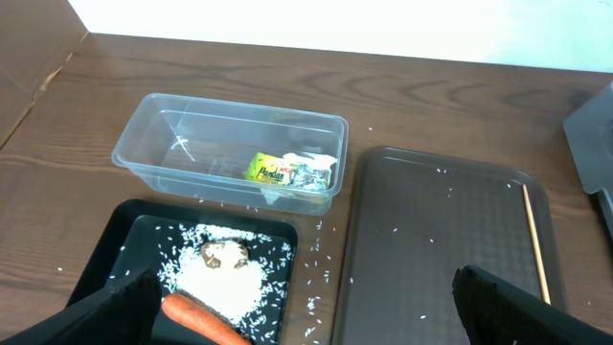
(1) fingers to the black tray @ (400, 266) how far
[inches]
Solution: 15.3 inches
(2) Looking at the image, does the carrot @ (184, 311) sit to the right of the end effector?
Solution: No
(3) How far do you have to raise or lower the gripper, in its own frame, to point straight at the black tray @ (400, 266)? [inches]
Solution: Down by 9.7 inches
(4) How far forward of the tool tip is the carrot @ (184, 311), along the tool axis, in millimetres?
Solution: 204 millimetres
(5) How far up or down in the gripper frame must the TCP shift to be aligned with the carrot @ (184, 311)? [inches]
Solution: Down by 10.2 inches
